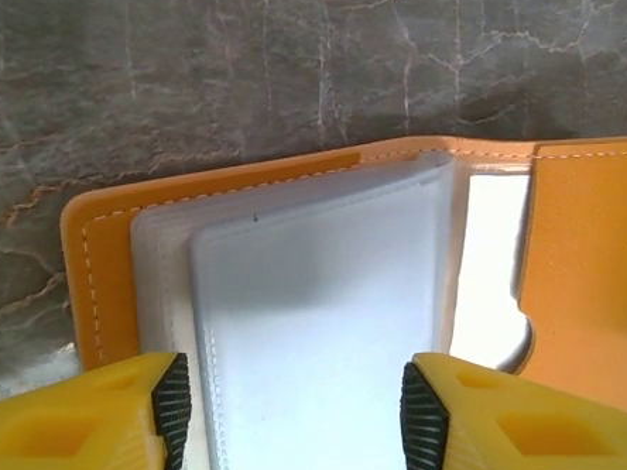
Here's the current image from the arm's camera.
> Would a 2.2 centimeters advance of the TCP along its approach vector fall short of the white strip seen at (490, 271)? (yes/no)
yes
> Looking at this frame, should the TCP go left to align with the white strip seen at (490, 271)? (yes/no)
no
